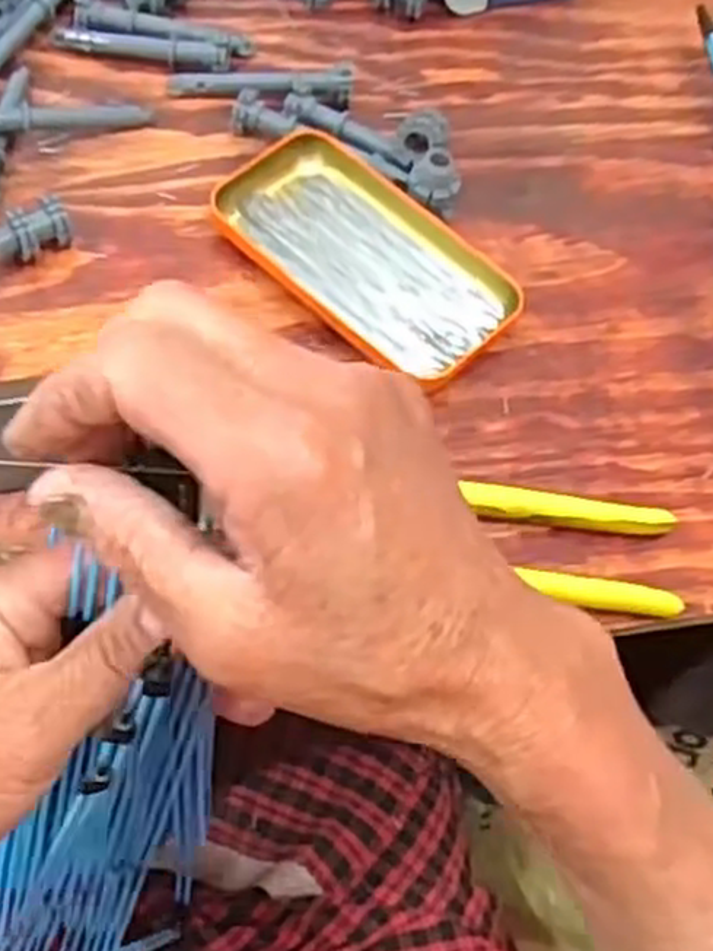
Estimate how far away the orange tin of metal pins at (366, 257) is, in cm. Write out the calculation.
Endpoints: (248, 161), (479, 354)
Actual size: about 14.1 cm
Size in the image = sqrt((479 - 248)^2 + (354 - 161)^2) = 301 px
Focal length: about 1060 px
Distance from the camera = focal length * actual size / size in the image = 1060 * 14.1 / 301 = 49.7 cm
